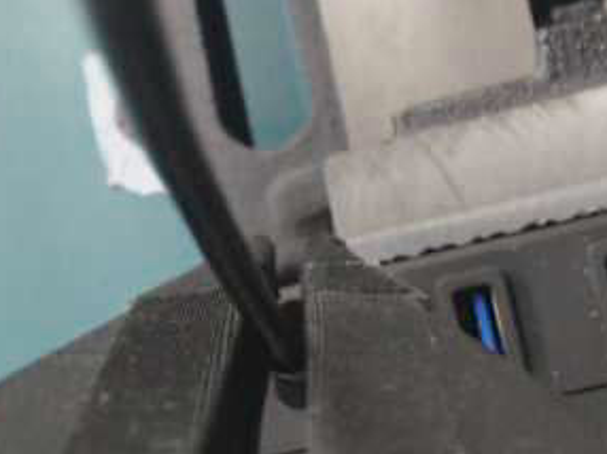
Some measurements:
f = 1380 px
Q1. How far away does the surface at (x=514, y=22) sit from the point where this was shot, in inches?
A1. 8.6 inches.

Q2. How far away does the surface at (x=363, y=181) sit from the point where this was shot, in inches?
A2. 7.7 inches.

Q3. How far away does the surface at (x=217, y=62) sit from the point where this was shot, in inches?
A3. 10.0 inches.

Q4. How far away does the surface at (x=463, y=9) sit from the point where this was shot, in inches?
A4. 8.7 inches.

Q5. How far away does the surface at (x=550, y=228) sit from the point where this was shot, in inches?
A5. 7.4 inches.

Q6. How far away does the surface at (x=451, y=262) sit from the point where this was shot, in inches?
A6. 7.5 inches.

